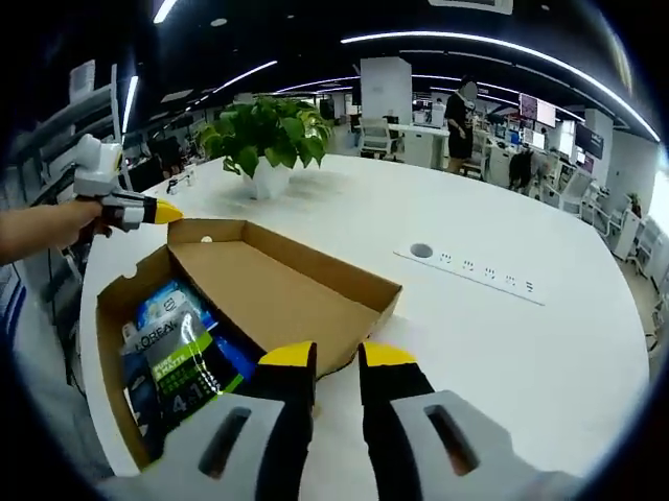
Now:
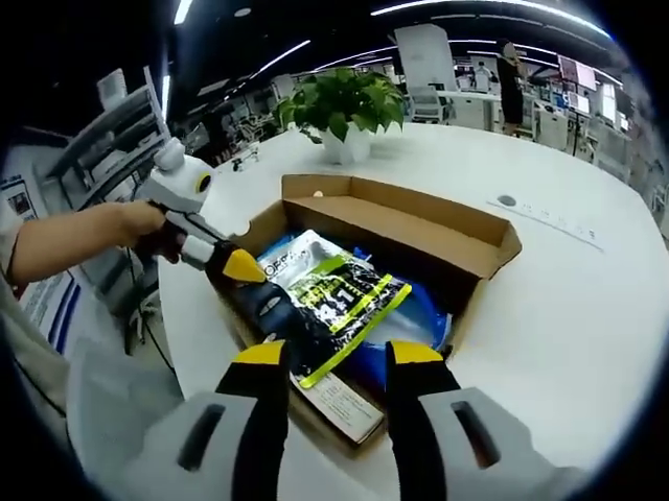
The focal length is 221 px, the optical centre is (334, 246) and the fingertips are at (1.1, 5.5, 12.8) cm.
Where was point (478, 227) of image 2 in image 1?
[362, 290]
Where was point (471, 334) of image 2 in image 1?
[328, 414]
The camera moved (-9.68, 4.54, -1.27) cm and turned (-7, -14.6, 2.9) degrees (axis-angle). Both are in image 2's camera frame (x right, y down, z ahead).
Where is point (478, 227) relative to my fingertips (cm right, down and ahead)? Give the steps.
In image 1: (362, 290)
Lens distortion: too large to triangulate
Depth by eye: about 25.7 cm
Right of the camera: about 19.7 cm
Down from the camera: about -2.7 cm
From the fingertips = (right, down, depth) - fingertips = (19.7, -2.7, 25.7) - (1.1, 5.5, 12.8) = (18.6, -8.2, 12.9) cm
Would the fingertips close on that exact spot? no
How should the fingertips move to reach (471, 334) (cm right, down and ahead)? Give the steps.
In image 1: (328, 414)
Lens distortion: too large to triangulate
Depth by eye: about 18.5 cm
Right of the camera: about 14.3 cm
Down from the camera: about 9.2 cm
From the fingertips = (right, down, depth) - fingertips = (14.3, 9.2, 18.5) - (1.1, 5.5, 12.8) = (13.2, 3.7, 5.7) cm
Would the fingertips close on that exact spot? no
